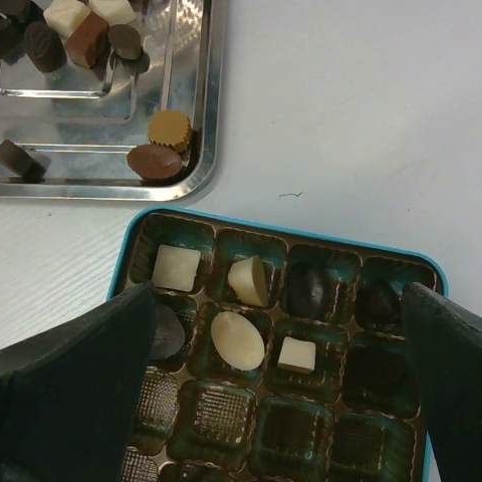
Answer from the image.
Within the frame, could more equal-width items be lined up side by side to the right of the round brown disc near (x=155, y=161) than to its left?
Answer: yes
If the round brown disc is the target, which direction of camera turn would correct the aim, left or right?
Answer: left
